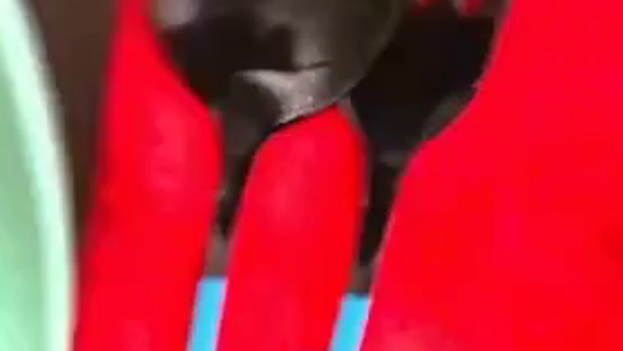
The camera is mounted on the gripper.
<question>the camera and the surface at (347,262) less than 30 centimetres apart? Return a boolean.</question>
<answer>true</answer>
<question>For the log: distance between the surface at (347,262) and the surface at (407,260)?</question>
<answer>1 centimetre</answer>
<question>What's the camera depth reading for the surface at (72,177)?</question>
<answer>15 centimetres</answer>
